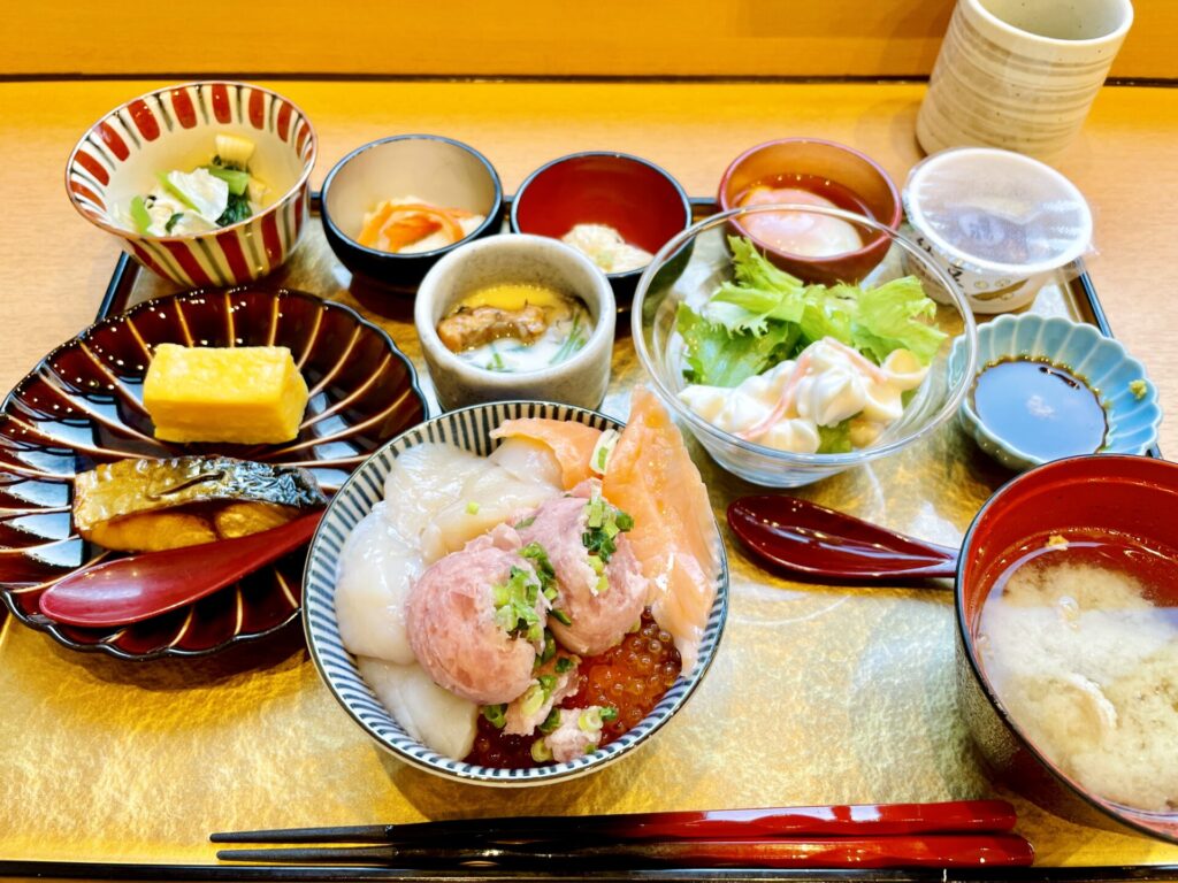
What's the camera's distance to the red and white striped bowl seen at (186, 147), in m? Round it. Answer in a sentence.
The camera sees the red and white striped bowl seen at (186, 147) at a depth of 0.46 m.
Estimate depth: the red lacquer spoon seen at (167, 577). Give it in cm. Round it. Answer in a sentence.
In camera coordinates, the red lacquer spoon seen at (167, 577) has a depth of 36 cm.
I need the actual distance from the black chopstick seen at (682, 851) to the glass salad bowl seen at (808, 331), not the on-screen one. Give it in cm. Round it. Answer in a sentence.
The distance of the black chopstick seen at (682, 851) from the glass salad bowl seen at (808, 331) is about 19 cm.
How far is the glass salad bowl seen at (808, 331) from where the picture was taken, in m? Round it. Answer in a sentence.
The glass salad bowl seen at (808, 331) sits 0.42 m from the camera.
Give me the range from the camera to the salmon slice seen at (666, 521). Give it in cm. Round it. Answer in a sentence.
The estimated depth of the salmon slice seen at (666, 521) from the camera is 35 cm.
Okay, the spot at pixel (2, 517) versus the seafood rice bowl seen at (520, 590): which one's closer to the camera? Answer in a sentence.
When the spot at pixel (2, 517) and the seafood rice bowl seen at (520, 590) are compared by distance to the camera, the closer is the seafood rice bowl seen at (520, 590).
